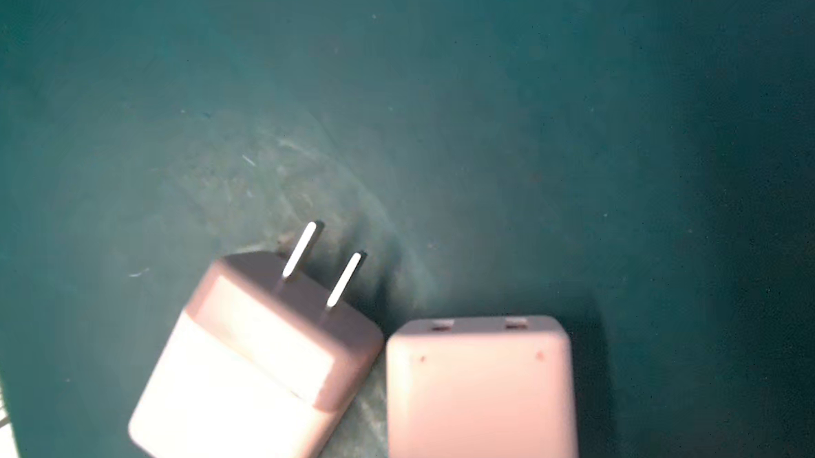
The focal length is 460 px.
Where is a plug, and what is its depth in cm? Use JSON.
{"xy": [270, 353], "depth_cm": 10.0}
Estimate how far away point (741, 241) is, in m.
0.114
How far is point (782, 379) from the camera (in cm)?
11.4
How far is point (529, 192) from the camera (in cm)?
11.9
